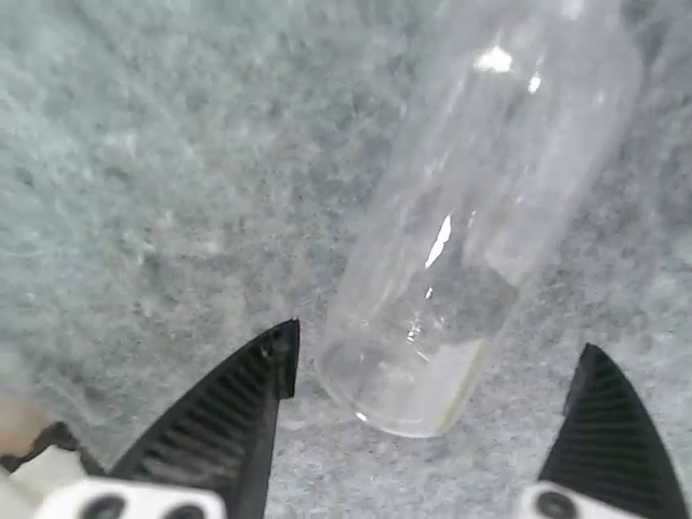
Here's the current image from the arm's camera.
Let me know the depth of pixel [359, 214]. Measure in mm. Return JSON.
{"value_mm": 136}

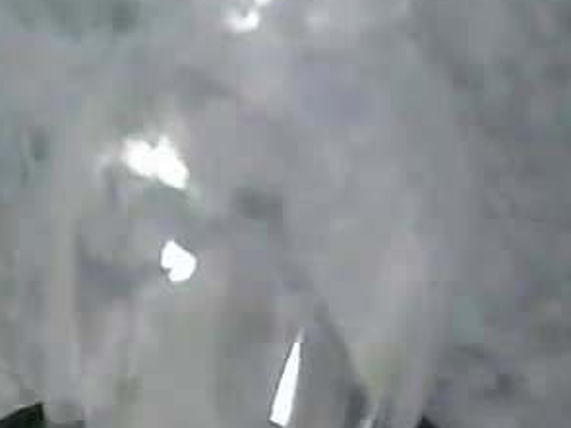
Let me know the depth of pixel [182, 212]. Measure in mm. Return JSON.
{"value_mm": 106}

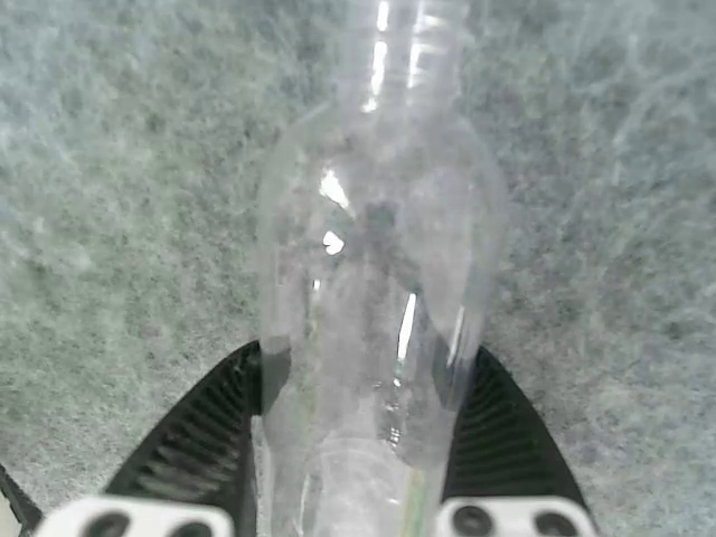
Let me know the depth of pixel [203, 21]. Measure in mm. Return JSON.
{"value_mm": 99}

